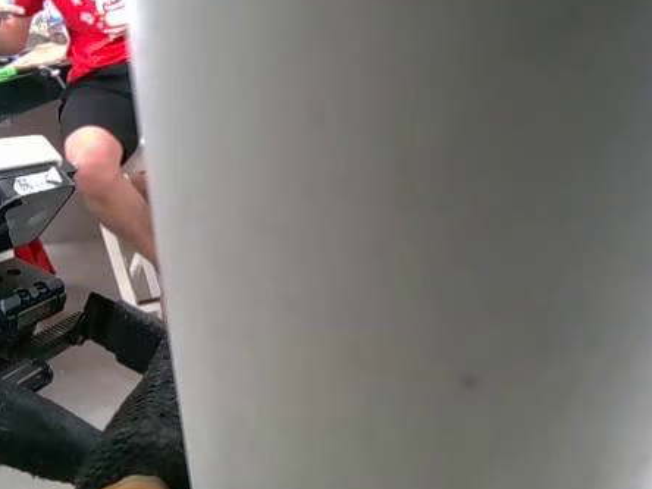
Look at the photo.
(1) At what distance from the camera does the red shirt near column 68, row 0 appear?
Solution: Approx. 1157 mm.
(2) At what distance from the camera does the spot at column 91, row 314 appear?
Solution: Approx. 262 mm.
(3) At what distance from the camera does the spot at column 485, row 298 appear?
Solution: Approx. 46 mm.
(4) At what distance from the camera does the spot at column 453, row 193 appear?
Solution: Approx. 43 mm.
(5) At what distance from the camera does the spot at column 223, row 49 appear?
Solution: Approx. 44 mm.
(6) At what distance from the camera does the spot at column 228, row 435 appear?
Solution: Approx. 59 mm.
